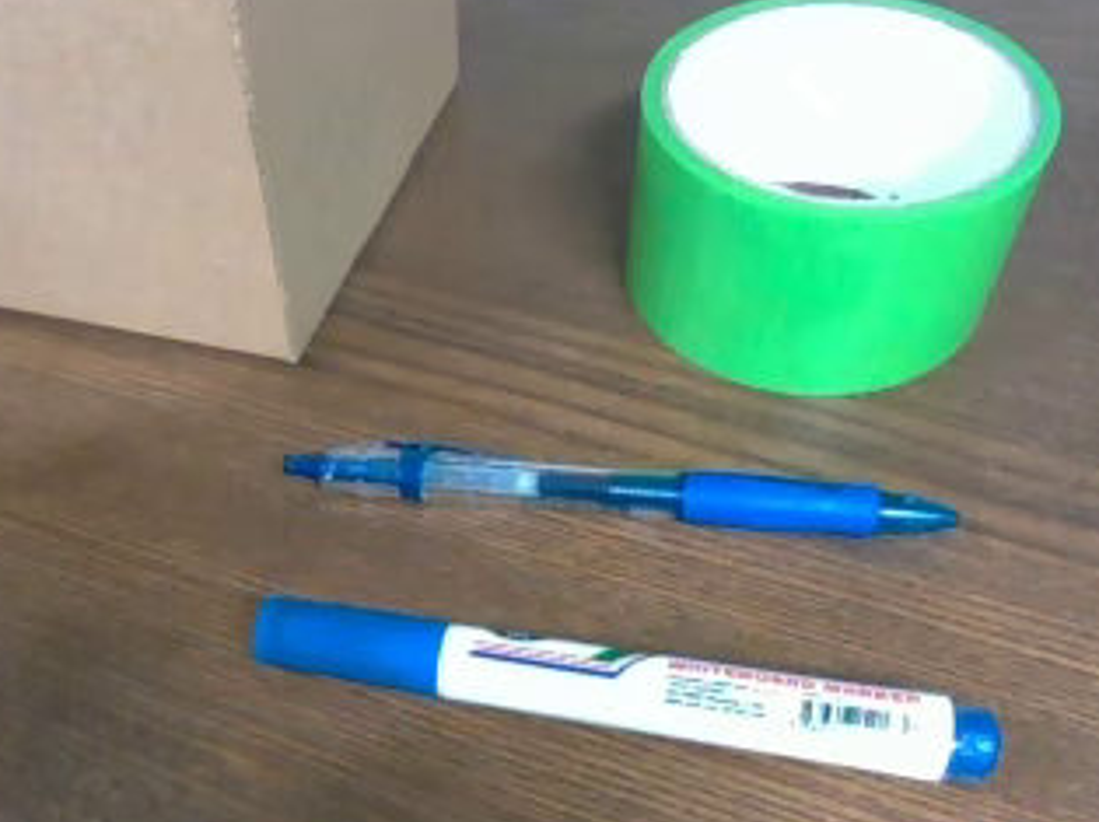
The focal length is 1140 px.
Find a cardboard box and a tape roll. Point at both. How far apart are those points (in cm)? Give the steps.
Cardboard box: at (89, 138), depth: about 24.6 cm
Tape roll: at (852, 113), depth: about 29.2 cm
Offset in the image plane: about 18.6 cm
Depth offset = 29.2 - 24.6 = 4.6 cm
Total distance = sqrt(offset in the image plane^2 + depth offset^2) = sqrt(18.6^2 + 4.6^2) = 19.2 cm
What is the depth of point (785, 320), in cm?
25.3
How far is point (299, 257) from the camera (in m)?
0.28
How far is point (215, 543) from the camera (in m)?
0.26
